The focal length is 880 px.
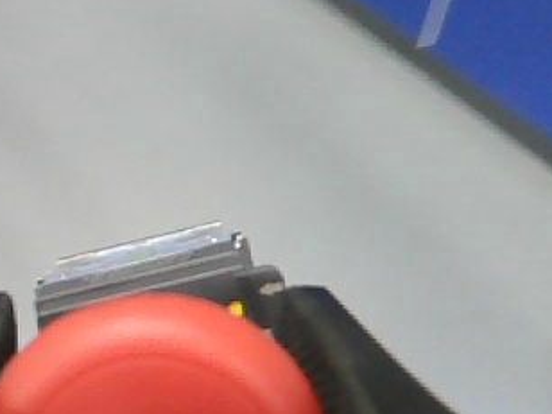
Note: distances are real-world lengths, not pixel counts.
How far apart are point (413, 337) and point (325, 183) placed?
0.24 m

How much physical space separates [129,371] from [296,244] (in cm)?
111.5

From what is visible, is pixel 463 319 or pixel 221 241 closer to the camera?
pixel 221 241

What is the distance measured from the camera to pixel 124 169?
1247 mm

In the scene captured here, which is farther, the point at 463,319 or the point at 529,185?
the point at 529,185

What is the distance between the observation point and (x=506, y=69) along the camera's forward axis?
122.9 centimetres

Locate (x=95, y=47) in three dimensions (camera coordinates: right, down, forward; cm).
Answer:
(-27.9, -24.9, 135.1)

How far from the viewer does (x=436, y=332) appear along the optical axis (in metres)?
1.17

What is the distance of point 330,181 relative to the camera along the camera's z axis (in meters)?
1.26

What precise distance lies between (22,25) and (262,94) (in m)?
0.41

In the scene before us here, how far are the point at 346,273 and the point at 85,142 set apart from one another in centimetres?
41.4

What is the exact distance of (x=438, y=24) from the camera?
1.26 meters

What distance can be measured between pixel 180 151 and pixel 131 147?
0.231ft

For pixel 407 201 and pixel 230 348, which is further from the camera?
pixel 407 201

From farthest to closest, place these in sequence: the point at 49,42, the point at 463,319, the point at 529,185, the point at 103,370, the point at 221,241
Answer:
the point at 49,42 > the point at 529,185 > the point at 463,319 > the point at 221,241 > the point at 103,370

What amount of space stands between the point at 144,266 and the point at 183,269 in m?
0.01

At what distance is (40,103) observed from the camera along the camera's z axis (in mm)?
1296

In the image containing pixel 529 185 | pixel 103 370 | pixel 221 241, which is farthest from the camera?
pixel 529 185

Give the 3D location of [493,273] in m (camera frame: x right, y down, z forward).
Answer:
(0.277, 0.083, 1.209)

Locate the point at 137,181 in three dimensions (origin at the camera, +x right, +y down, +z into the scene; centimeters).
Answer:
(-19.4, -3.4, 123.8)

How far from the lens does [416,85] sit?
1.34 meters

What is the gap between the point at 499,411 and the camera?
112.8cm

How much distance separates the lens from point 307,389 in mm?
109
